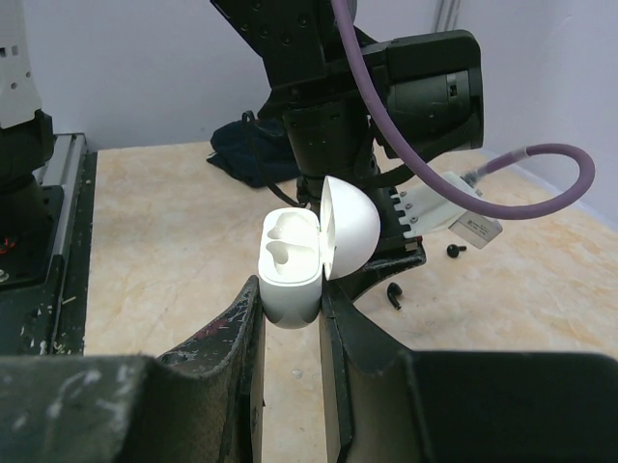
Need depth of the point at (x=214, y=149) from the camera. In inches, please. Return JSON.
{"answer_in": 24.7}
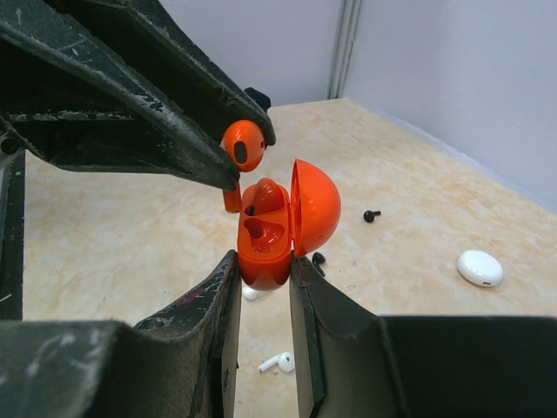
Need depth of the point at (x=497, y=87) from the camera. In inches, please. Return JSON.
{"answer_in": 22.5}
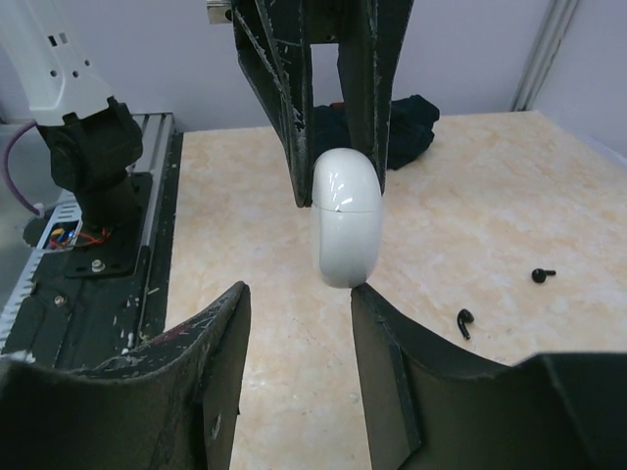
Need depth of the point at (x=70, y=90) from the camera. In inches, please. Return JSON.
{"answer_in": 14.0}
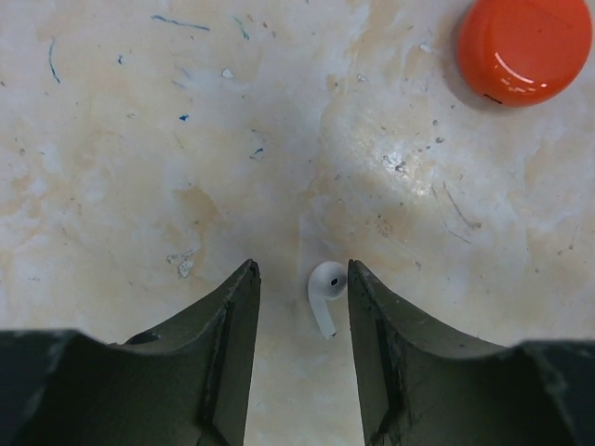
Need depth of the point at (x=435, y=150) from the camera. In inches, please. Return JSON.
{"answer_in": 6.1}
